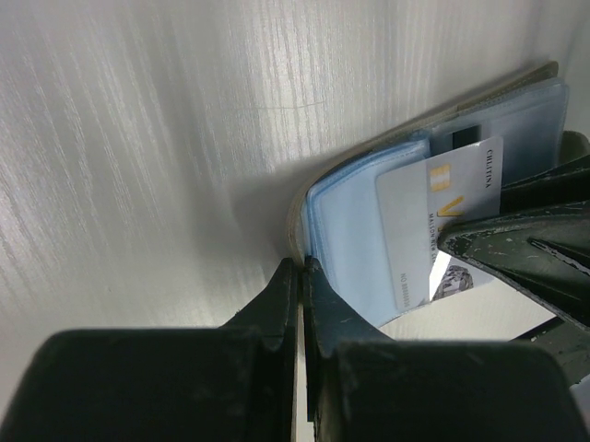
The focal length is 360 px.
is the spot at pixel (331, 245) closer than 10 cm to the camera no
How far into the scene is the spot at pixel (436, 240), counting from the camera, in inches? About 6.5 in from the camera.
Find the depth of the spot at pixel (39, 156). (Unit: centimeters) 10.1 cm from the camera.
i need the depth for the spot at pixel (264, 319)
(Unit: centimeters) 8.3 cm.
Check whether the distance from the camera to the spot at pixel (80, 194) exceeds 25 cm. no
